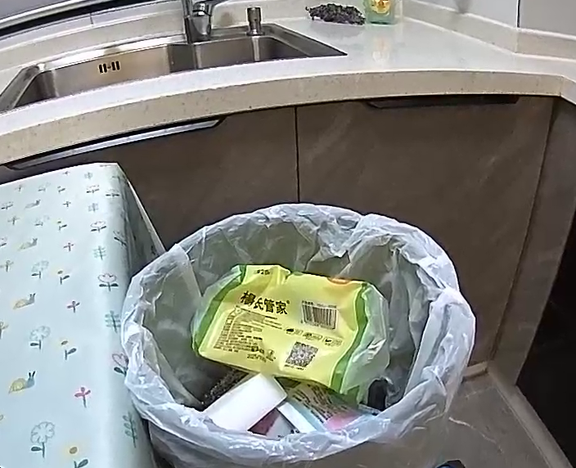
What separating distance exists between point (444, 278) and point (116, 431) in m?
0.25

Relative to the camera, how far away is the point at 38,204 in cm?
53.1

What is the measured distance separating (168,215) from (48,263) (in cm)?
31.3

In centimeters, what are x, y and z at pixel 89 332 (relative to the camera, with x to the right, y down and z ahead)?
(-14.2, 6.8, 34.0)

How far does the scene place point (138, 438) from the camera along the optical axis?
0.902 ft

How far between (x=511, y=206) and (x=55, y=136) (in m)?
0.81

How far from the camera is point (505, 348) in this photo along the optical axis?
3.745 ft

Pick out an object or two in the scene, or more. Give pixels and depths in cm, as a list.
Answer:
- white block (246, 399): 40.2 cm
- yellow-green packet (287, 326): 41.0 cm

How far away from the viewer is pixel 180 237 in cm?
75.4

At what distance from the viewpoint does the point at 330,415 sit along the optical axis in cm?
38.5

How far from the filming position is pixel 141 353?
0.32 meters

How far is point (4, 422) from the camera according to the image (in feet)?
0.88

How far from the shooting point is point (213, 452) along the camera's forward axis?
0.27m

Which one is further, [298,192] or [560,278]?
[560,278]

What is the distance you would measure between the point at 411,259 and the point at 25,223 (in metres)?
0.39

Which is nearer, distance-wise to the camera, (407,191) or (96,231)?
(96,231)

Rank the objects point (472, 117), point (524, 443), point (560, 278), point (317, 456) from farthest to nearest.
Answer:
point (524, 443) > point (560, 278) > point (472, 117) > point (317, 456)

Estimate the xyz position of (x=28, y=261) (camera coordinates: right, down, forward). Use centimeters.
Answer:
(-23.9, 1.9, 42.7)
